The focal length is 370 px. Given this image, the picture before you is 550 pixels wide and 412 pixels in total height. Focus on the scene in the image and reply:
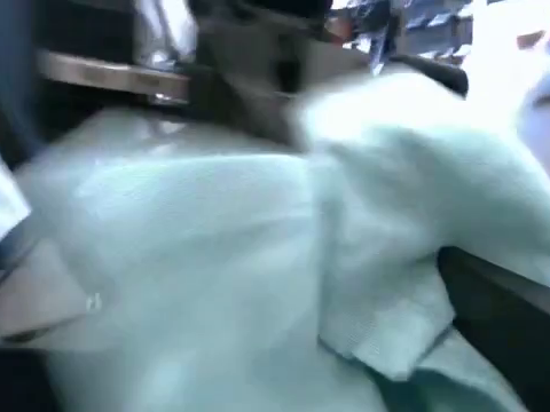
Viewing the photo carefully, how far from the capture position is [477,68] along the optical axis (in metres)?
3.91

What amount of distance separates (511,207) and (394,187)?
0.03 metres

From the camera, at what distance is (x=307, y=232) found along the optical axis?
0.09 metres

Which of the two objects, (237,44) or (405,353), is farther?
(237,44)

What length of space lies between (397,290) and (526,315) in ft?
0.09

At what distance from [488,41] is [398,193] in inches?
183.72

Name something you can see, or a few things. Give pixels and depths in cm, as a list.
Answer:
- towel [261,242]: 8.5 cm

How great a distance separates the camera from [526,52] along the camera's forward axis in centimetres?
373.5

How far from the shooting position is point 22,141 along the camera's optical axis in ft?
1.79

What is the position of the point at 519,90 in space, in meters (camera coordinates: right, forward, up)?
(2.405, 3.440, 1.134)

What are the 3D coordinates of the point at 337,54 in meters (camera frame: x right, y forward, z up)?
(0.026, 0.152, 0.063)

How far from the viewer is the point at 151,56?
16.0cm

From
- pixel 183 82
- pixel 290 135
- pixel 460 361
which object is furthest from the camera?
pixel 183 82

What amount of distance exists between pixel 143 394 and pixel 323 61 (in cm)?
13.1

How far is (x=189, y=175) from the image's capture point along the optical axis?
3.36 inches

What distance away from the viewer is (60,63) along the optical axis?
0.474 feet

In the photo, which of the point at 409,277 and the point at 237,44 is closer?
the point at 409,277

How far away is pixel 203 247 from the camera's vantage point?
83 millimetres
